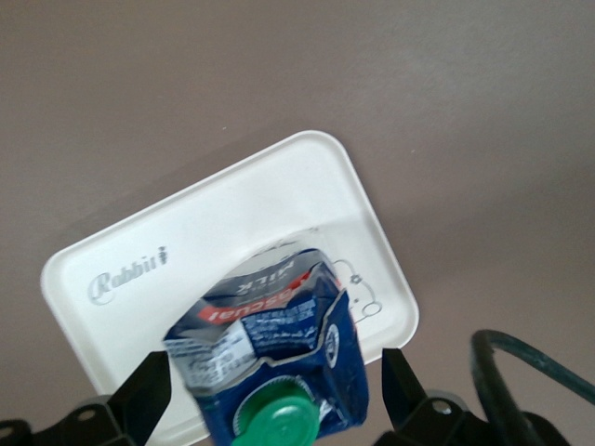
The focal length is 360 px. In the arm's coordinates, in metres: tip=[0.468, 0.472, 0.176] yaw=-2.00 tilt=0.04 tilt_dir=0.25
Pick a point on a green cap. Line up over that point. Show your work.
Green cap: at (282, 418)
Going straight down, the gripper lands at: (276, 355)
Gap right in the image ~ 0.005 m
Gap up in the image ~ -0.012 m
Image right, in the arm's axes = (cos(yaw), sin(yaw)) = (cos(-2.00), sin(-2.00)) = (-0.416, -0.909)
Image up, in the arm's axes = (-sin(yaw), cos(yaw)) = (0.909, -0.416)
Move = gap right * image right + gap up * image up = 0.005 * (-0.416, -0.909) + (-0.012) * (0.909, -0.416) = (-0.013, 0.000) m
Goal = tip + move = (0.468, 0.472) + (-0.013, 0.000) = (0.455, 0.472) m
Length of the move = sqrt((-0.013)**2 + 0.000**2) = 0.013 m
Lined up before moving (within 0.02 m)? 0.013 < 0.02, so yes
